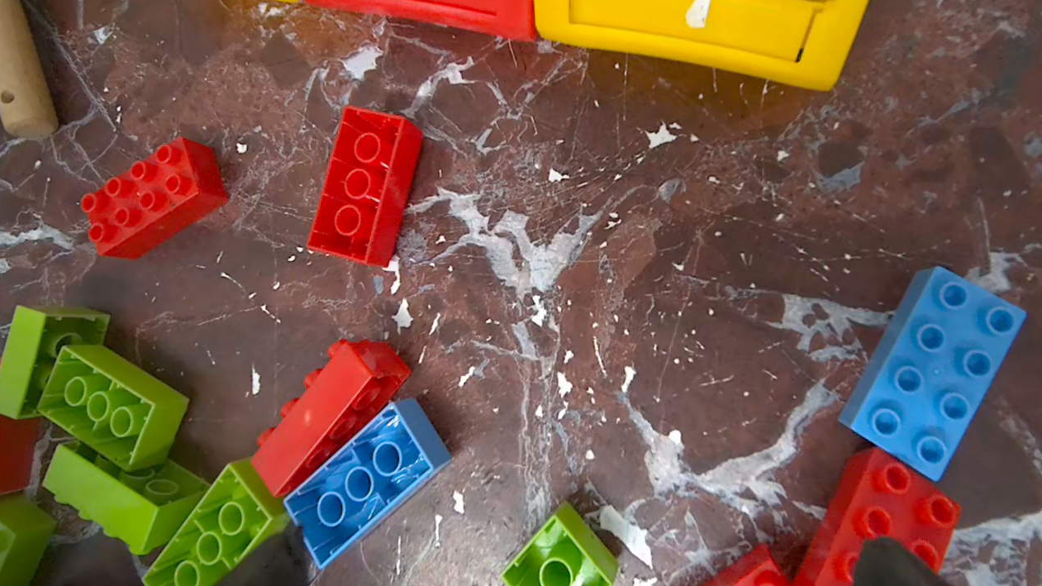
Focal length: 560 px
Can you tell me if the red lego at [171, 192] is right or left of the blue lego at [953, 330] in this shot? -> left
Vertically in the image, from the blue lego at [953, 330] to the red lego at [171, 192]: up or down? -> up
